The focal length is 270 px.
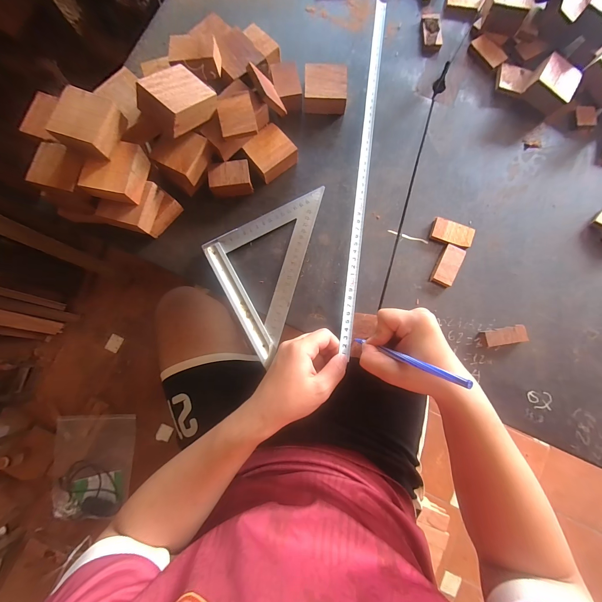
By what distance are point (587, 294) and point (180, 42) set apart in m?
0.616

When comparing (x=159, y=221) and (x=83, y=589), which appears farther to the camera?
(x=159, y=221)

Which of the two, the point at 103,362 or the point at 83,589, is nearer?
the point at 83,589

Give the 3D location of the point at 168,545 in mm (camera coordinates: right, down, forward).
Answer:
(-149, 275, 306)

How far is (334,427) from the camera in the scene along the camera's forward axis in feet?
1.500

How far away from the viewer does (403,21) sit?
0.435 m

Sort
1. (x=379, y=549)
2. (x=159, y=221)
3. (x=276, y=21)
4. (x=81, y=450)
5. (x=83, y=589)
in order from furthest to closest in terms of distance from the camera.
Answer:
(x=81, y=450), (x=276, y=21), (x=159, y=221), (x=379, y=549), (x=83, y=589)

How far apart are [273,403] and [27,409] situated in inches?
56.06

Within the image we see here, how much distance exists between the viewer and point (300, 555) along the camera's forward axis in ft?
0.907

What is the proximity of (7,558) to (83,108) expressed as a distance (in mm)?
1706

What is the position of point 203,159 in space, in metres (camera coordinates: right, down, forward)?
(-0.127, -0.186, 0.355)

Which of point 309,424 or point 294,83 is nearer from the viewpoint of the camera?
point 294,83

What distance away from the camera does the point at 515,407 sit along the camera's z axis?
0.354 meters

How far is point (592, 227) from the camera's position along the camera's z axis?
38.4 cm

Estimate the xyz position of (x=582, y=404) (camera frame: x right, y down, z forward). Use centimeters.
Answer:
(36.5, 13.4, 35.3)

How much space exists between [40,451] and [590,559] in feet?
7.665

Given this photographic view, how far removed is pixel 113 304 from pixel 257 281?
1153 millimetres

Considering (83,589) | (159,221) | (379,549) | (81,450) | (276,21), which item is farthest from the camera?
(81,450)

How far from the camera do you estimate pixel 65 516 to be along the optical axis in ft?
3.566

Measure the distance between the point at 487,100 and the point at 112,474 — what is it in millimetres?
1652

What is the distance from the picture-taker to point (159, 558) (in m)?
0.291

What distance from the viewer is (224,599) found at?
0.736ft

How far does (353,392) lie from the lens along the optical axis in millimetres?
476
